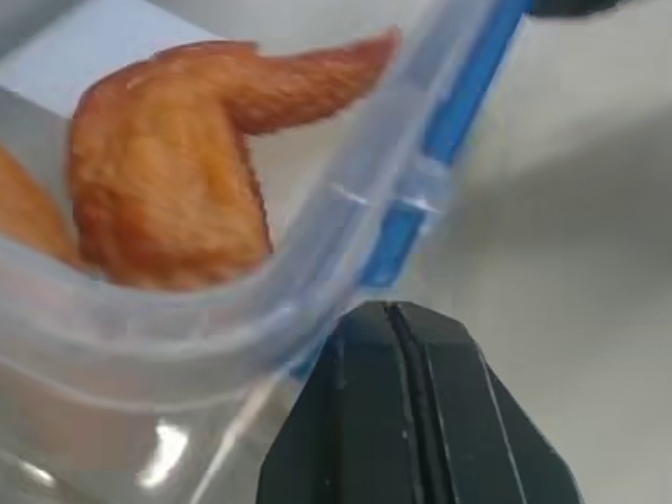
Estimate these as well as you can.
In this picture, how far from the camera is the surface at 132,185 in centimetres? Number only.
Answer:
12.0
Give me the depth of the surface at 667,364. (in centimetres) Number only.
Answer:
17.1
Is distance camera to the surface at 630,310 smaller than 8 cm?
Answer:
nope
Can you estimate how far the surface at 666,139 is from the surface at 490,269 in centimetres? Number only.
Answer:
10.0
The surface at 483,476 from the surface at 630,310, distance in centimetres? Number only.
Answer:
13.7
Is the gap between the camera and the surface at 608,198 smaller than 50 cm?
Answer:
yep
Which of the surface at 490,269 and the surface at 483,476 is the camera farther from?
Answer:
surface at 490,269
